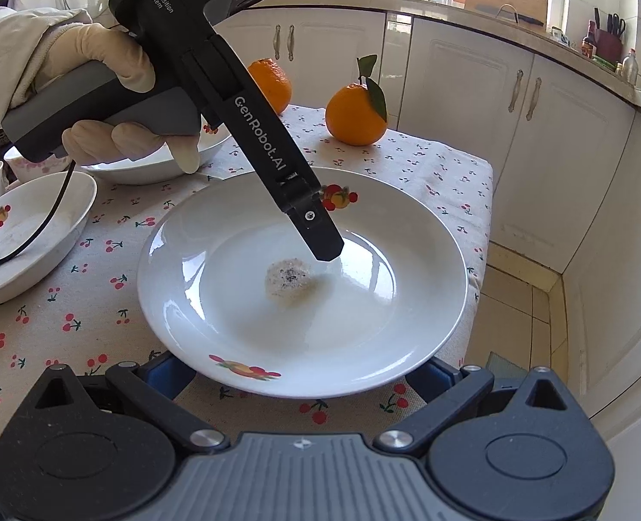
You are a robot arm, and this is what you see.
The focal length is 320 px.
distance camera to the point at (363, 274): 0.18 m
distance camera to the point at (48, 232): 0.21 m
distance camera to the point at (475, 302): 0.21 m
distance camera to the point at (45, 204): 0.23 m
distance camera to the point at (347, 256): 0.19 m
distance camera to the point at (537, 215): 0.91 m
